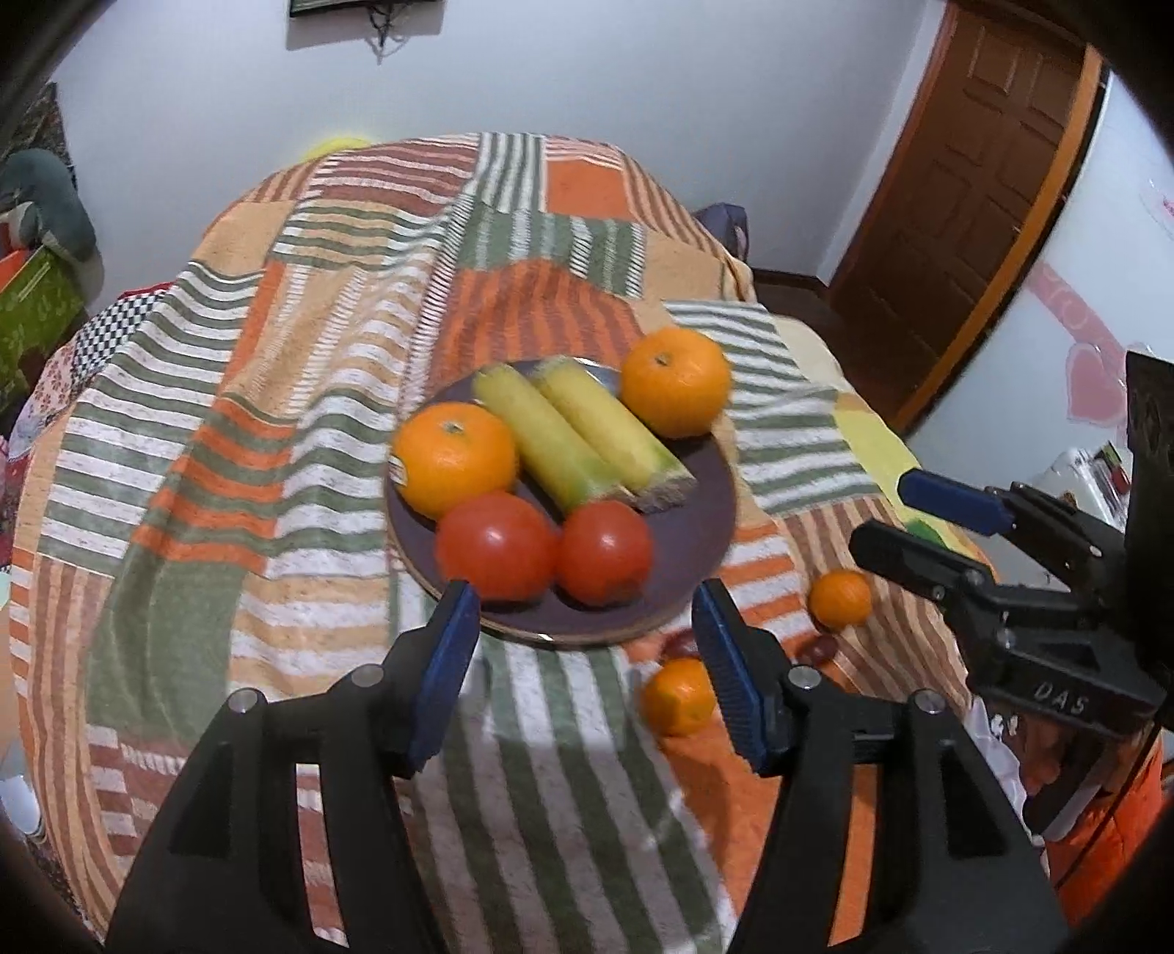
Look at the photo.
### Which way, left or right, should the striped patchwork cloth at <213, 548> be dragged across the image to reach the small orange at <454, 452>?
right

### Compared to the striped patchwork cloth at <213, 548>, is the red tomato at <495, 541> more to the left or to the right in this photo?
right

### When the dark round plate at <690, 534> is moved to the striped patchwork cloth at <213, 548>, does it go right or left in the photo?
left

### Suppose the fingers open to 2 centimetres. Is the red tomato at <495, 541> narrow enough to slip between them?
no

